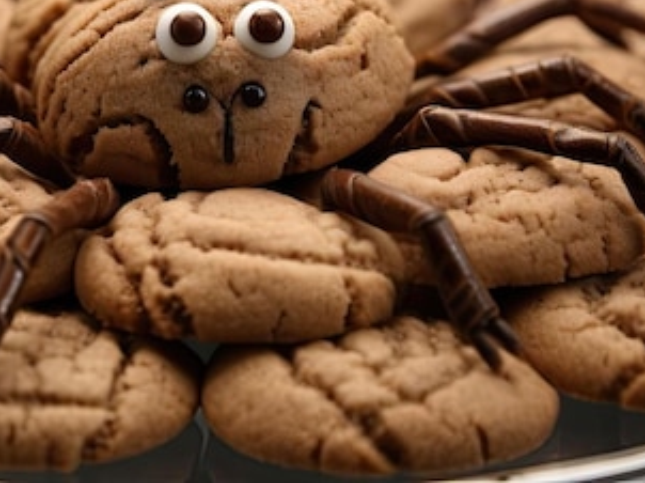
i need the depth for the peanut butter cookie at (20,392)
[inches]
The peanut butter cookie at (20,392) sits about 19.0 in away.
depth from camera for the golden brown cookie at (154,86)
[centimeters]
It's about 51.1 cm away.
